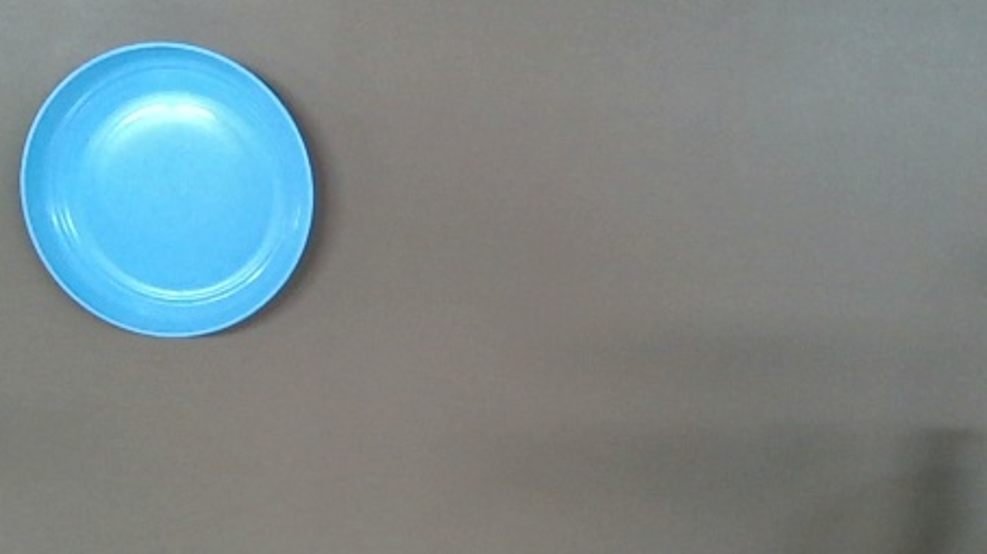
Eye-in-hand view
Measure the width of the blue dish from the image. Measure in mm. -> 197
